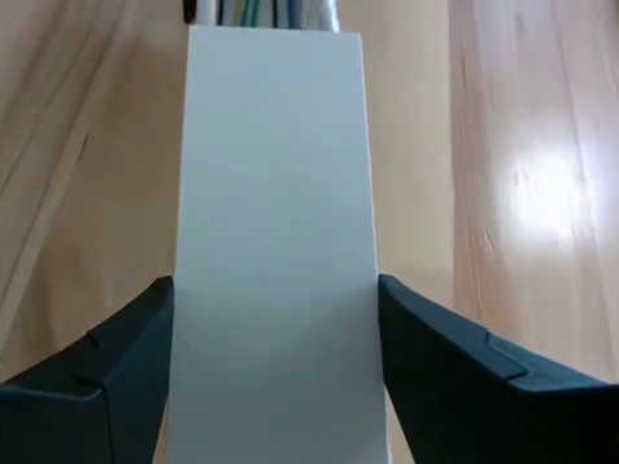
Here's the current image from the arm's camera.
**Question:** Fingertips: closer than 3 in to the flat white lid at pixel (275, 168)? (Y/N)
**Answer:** Y

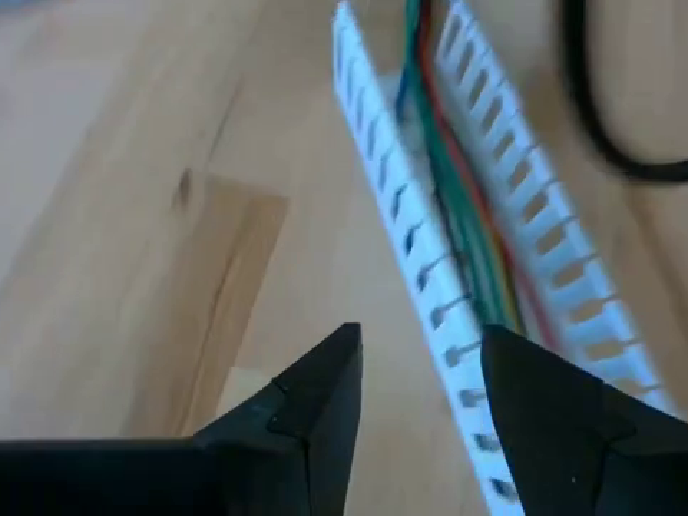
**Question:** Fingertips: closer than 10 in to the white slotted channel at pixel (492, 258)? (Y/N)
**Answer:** Y

